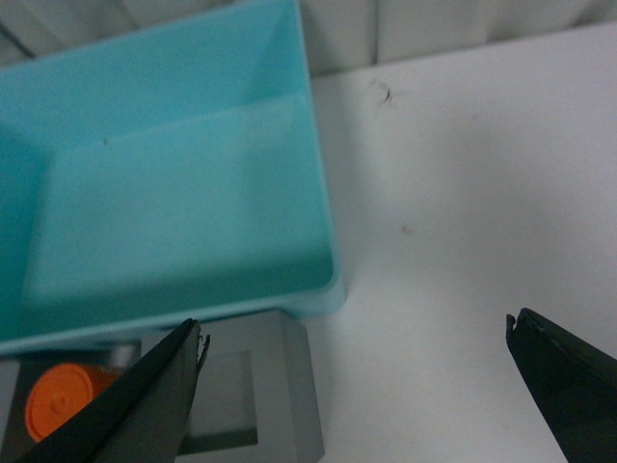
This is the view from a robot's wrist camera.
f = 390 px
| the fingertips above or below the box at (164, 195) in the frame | below |
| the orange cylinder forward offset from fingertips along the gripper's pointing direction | 3.3 in |
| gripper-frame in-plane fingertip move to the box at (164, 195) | left: 5.9 in, then down: 3.3 in |
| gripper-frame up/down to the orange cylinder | down: 5.2 in |
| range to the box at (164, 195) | 14.7 in |
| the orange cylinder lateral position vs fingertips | left: 6.3 in |
